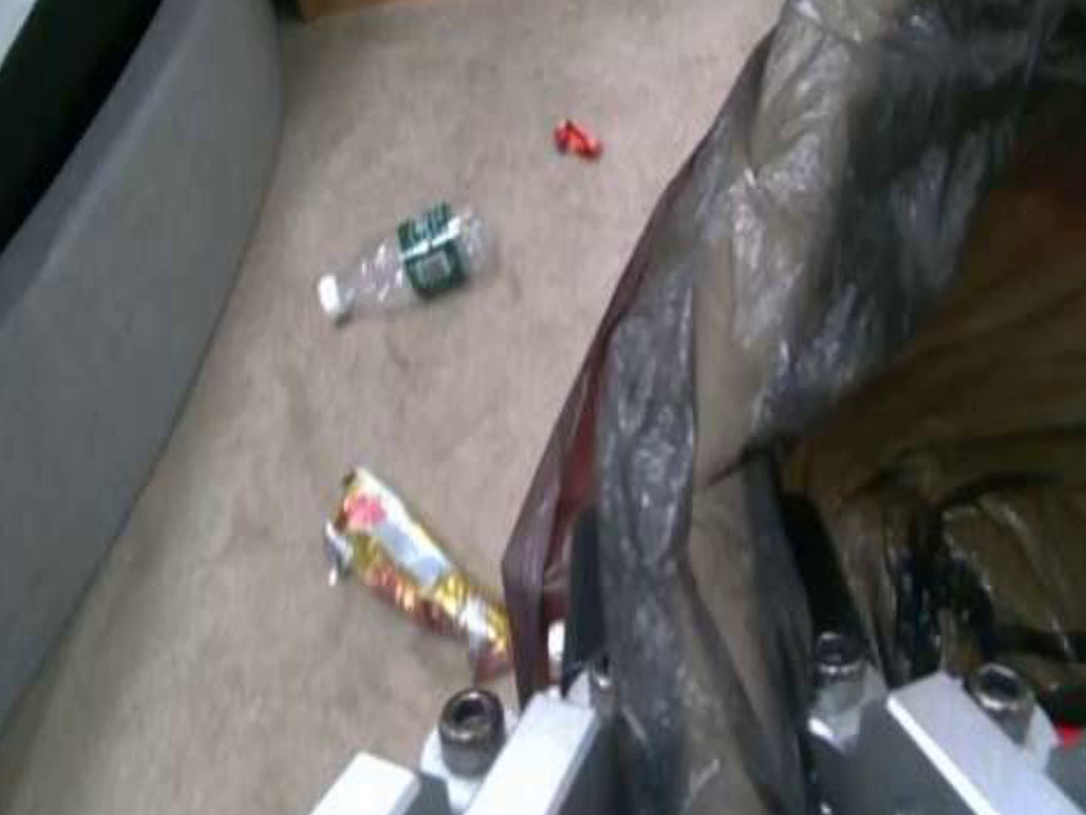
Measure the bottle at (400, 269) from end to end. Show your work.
Real size ≈ 18.8 cm
Endpoints: (322, 308), (483, 228)
Size in the image = sqrt((483 - 322)^2 + (308 - 228)^2) = 180 px
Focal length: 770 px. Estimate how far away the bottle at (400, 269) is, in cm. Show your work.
Depth = focal length * real size / size in the image = 770 * 18.8 / 180 = 80.4 cm
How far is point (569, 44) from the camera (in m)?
1.08
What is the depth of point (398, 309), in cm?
86.1
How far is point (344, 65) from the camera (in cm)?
115.2
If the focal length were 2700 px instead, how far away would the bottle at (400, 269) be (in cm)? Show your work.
Depth = focal length * real size / size in the image = 2700 * 18.8 / 180 = 282.0 cm
